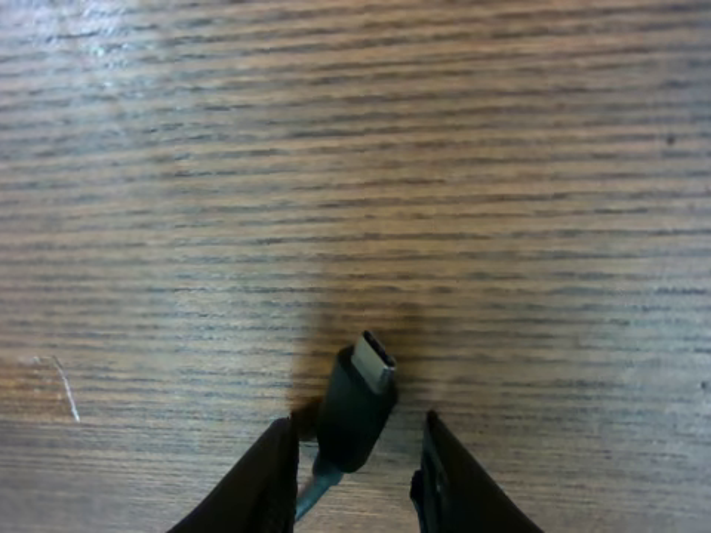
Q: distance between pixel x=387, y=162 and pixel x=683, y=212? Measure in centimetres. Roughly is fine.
Around 4 cm
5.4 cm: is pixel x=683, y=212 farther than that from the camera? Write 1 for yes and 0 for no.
1
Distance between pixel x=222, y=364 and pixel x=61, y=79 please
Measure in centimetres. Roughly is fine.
Around 6 cm
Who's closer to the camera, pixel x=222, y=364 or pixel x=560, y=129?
Pixel x=560, y=129
